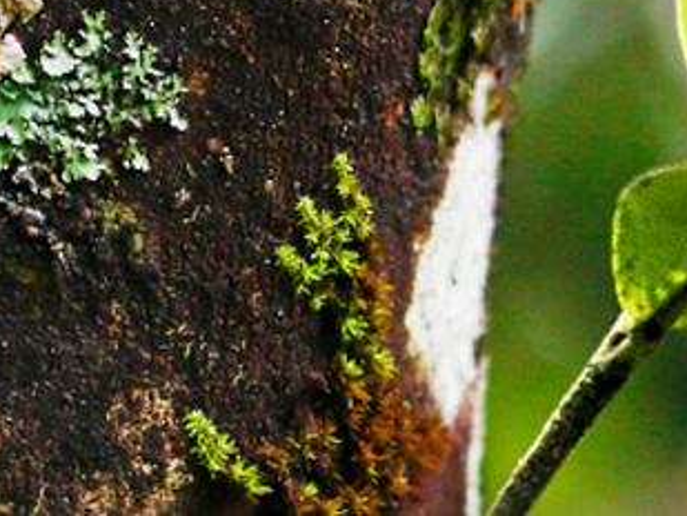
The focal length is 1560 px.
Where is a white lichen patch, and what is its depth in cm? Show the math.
Pixel: (459, 265)
Opposite edges: (441, 417), (485, 74)
Size in pixels = sqrt((485 - 441)^2 + (417 - 74)^2) = 346 px
Physical size: about 5.3 cm
Depth = focal length * physical size / size in pixels = 1560 * 5.3 / 346 = 23.9 cm
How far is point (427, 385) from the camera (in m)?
0.23
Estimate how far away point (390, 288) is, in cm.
21.9
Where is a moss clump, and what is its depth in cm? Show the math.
Pixel: (223, 457)
Opposite edges: (185, 417), (261, 494)
Size in pixels = sqrt((261 - 185)^2 + (494 - 417)^2) = 108 px
Physical size: about 1.4 cm
Depth = focal length * physical size / size in pixels = 1560 * 1.4 / 108 = 20.2 cm
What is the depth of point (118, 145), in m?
0.19
